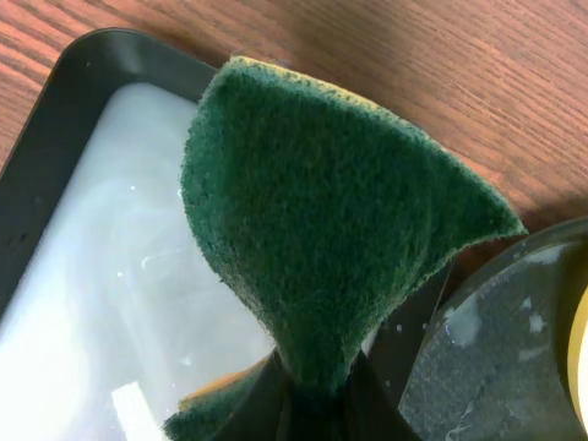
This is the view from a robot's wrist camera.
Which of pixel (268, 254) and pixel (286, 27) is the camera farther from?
pixel (286, 27)
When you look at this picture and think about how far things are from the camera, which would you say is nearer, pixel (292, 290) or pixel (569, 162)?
pixel (292, 290)
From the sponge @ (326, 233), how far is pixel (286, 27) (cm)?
17.6
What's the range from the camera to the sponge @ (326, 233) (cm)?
7.6
